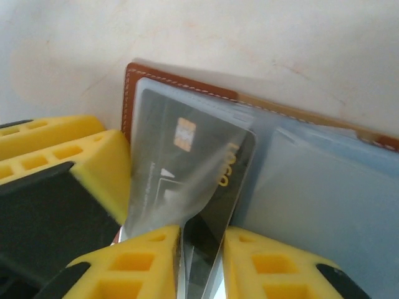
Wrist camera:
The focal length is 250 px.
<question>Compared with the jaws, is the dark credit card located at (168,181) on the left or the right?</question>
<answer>To line up with the dark credit card located at (168,181), the gripper must shift left.</answer>
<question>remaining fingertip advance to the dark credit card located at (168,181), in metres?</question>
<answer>Counting only the direction the gripper points, the dark credit card located at (168,181) is ahead of the jaw tips by 0.018 m.</answer>
